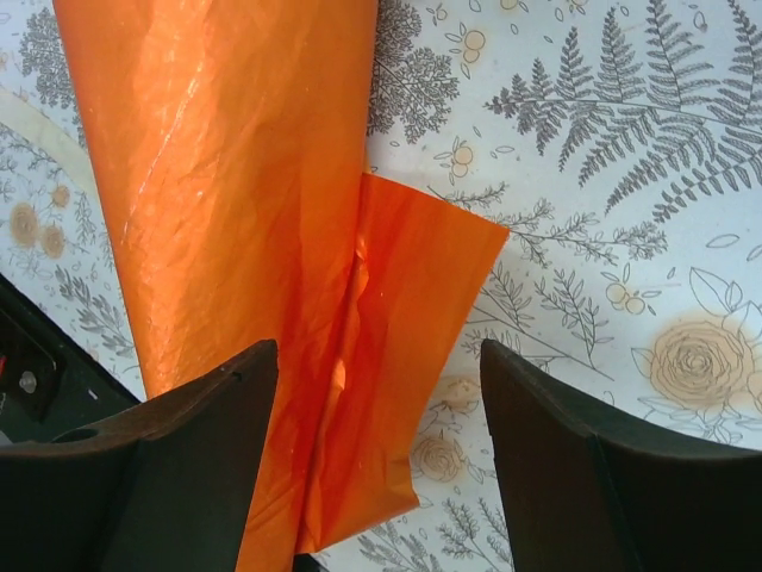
Turning the camera which way, left or right, would fail to move the orange paper at 223,107 toward the centre of the frame?
Right
For the part of the floral-print cloth at 578,122 to be deleted by the crop, which half of the frame should be trimmed off, left or right?
Right
